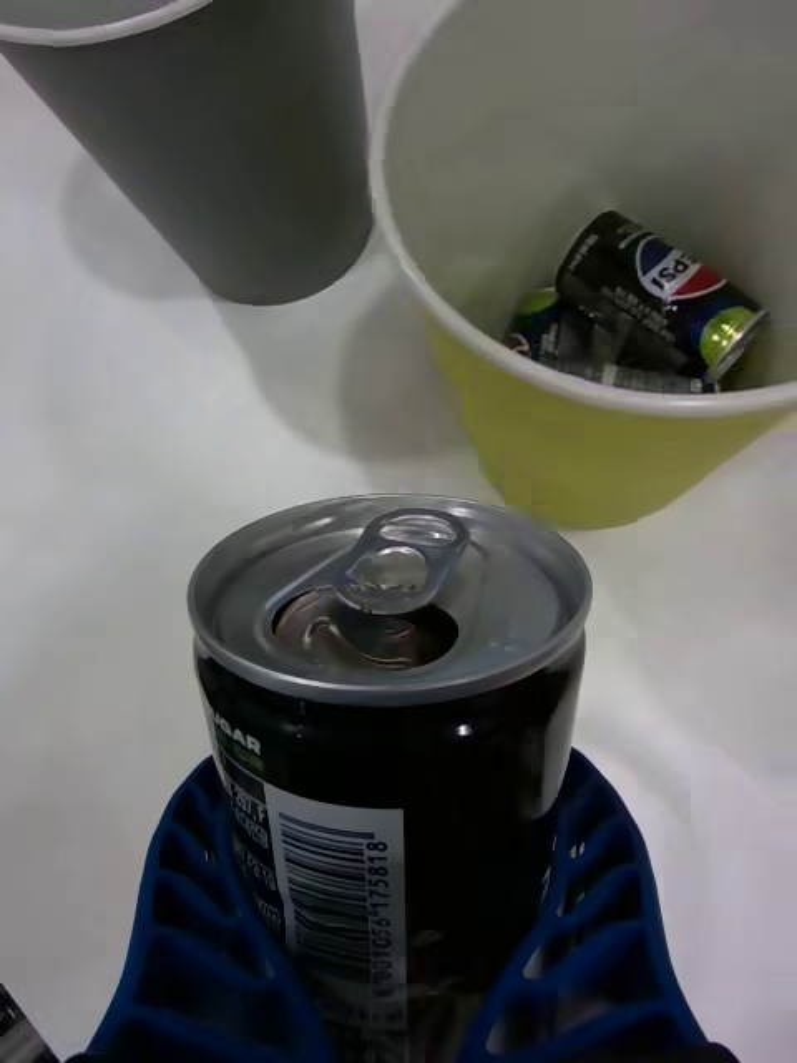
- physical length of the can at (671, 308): 108mm
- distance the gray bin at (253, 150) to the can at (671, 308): 236mm
